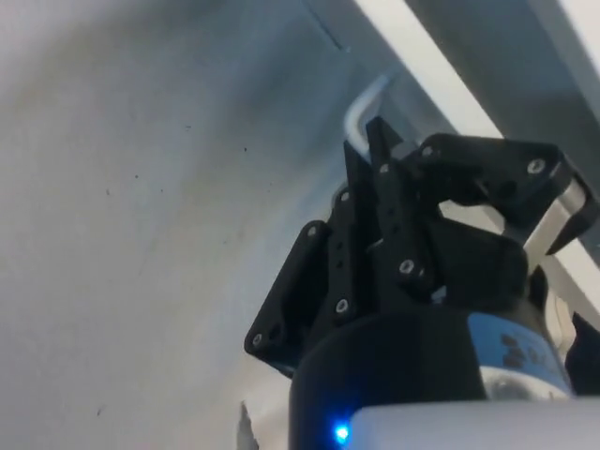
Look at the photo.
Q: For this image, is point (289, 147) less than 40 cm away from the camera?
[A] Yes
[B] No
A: [B] No
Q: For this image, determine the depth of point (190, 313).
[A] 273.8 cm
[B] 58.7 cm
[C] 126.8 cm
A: [B] 58.7 cm
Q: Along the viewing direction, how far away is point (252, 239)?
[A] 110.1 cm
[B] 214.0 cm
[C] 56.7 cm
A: [C] 56.7 cm
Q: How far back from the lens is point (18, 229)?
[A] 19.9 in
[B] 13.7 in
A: [A] 19.9 in
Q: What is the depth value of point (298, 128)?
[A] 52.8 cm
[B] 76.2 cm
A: [A] 52.8 cm
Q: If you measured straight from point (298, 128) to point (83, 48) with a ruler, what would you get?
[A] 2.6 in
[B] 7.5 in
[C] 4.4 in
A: [B] 7.5 in
